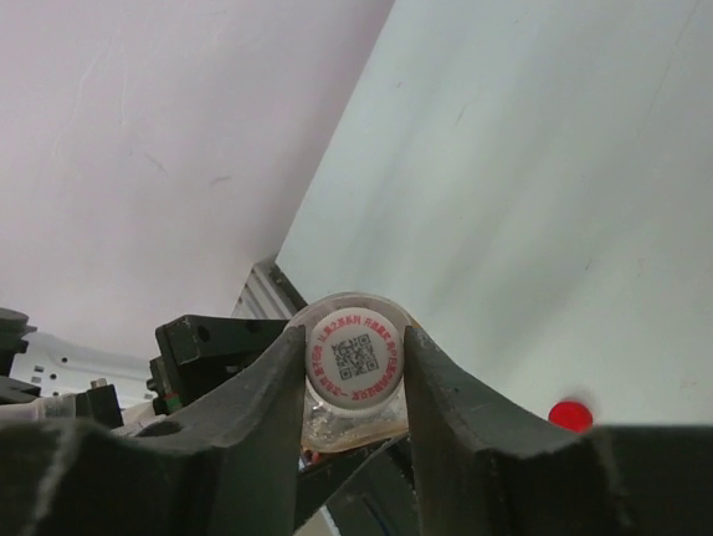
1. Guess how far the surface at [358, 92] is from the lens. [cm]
Maybe 73 centimeters.
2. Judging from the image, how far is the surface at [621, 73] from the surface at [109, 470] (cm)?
I'd say 48 centimeters.
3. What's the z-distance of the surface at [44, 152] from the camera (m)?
Depth: 0.64 meters.
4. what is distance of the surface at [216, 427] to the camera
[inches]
Approximately 3 inches.
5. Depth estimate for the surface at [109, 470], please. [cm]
Looks like 4 centimeters.
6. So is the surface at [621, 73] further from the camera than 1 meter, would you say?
No.
